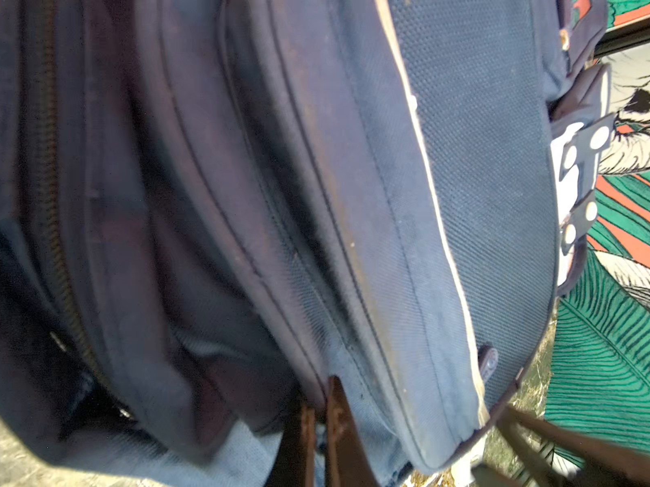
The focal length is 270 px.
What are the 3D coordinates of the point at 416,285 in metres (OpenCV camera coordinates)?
(0.030, 0.013, 0.091)

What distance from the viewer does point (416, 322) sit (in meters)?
0.094

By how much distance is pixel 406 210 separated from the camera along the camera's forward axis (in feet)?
0.265

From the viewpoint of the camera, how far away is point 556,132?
169 millimetres

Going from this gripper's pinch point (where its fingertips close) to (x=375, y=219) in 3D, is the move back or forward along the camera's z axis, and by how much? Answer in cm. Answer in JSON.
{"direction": "back", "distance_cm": 2.1}

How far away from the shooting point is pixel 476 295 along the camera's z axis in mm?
132

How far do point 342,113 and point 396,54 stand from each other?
2.3cm

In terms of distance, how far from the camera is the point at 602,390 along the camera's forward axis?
547 millimetres

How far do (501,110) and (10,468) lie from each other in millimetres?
248

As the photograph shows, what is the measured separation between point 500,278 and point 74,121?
17.4cm

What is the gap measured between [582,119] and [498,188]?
0.114 metres

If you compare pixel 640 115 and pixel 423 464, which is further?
pixel 640 115

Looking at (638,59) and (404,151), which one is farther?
(638,59)

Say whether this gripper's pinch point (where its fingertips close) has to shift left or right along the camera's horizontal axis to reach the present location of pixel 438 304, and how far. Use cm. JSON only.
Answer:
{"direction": "right", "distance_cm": 4.3}

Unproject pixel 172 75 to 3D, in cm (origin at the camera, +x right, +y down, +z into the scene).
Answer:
(-3.2, -3.3, 5.5)

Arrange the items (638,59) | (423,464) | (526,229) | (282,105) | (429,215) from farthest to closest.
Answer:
(638,59) → (526,229) → (423,464) → (429,215) → (282,105)

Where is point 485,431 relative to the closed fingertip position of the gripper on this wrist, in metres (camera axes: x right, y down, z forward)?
(0.088, 0.045, 0.054)

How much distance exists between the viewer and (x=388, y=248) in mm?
80

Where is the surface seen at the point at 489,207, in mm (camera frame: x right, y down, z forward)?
(75, -16, 125)

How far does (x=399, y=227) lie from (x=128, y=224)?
0.233 ft

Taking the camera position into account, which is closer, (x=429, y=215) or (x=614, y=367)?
(x=429, y=215)

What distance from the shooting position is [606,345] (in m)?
0.541

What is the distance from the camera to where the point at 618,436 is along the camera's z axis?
532mm

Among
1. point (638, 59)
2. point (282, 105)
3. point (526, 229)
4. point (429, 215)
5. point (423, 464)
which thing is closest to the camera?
point (282, 105)

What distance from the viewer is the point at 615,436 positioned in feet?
1.754

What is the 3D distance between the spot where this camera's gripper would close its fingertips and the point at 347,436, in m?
0.028

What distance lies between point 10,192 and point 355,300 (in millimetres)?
84
